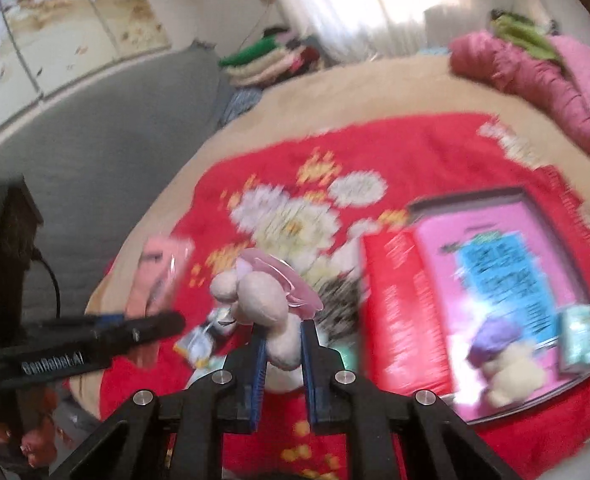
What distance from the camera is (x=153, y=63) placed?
100.1 cm

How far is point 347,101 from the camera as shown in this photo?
0.876 meters

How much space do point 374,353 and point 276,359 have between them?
0.118 meters

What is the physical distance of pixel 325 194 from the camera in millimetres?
498

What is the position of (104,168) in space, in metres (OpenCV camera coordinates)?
(-0.631, -0.253, 0.675)

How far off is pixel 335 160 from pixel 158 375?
549 mm

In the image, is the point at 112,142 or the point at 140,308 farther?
the point at 112,142

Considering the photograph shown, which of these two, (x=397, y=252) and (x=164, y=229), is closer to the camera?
(x=397, y=252)

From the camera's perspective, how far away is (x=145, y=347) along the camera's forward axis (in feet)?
0.460

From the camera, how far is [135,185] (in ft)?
2.571

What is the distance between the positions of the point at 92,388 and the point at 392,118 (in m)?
0.958

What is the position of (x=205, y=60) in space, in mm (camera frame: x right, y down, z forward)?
(-588, -1238, 1387)

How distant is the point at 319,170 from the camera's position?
1.849 ft

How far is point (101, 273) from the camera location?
59.3cm

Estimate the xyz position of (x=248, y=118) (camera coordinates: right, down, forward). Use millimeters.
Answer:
(-217, -587, 1146)

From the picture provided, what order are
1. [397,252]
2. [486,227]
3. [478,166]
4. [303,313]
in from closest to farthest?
1. [303,313]
2. [397,252]
3. [486,227]
4. [478,166]

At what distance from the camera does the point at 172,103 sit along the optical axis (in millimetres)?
1038

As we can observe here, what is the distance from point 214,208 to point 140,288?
478 millimetres

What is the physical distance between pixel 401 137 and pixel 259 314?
0.586 m

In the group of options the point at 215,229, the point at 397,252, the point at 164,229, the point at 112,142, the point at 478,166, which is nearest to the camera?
the point at 397,252

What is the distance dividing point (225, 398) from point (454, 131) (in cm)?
65.1

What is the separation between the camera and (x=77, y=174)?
1.896ft

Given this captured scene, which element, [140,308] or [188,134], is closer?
[140,308]
